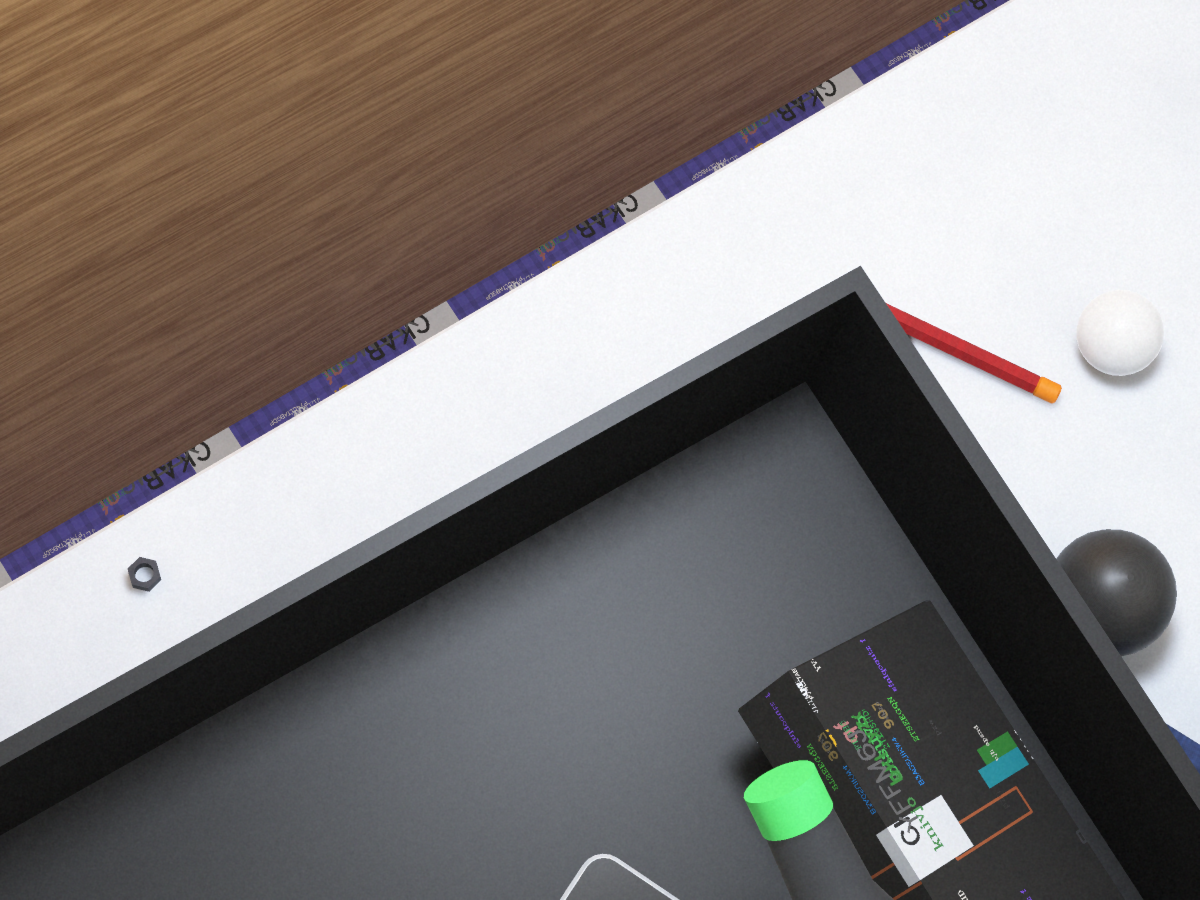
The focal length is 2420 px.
1. Report the depth value at the ball at (1122, 585). (in centimetres) Return JSON.
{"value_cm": 104.8}
2. How far do you reckon the nut at (139, 565) is from the ball at (1122, 585)? (in centimetres) Return JSON.
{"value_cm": 42.8}
3. Find the real distance, not the image one, between the pencil at (977, 356) and the surface at (942, 552). (in centimetres) Return JSON.
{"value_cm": 10.7}
4. depth from camera for the pencil at (977, 356)
(in centimetres) Return JSON.
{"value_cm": 112.4}
5. How far into the scene is the nut at (139, 565), counting from the camera? (in centimetres) Return JSON.
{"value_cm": 106.1}
6. Can you tell how far the surface at (1146, 532) is from the camera? (in centimetres) Return JSON.
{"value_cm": 111.6}
